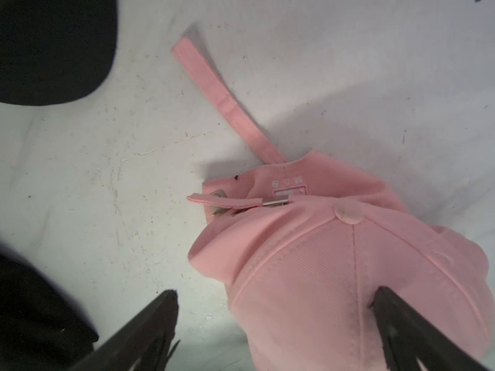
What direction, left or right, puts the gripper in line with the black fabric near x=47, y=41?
left

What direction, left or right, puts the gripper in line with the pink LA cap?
right

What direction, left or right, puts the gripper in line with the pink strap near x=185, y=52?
left

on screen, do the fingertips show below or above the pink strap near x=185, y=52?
below

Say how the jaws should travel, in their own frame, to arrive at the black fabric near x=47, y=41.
left by 18.6 cm / up by 10.8 cm / forward by 13.4 cm

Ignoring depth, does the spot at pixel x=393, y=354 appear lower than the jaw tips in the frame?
yes

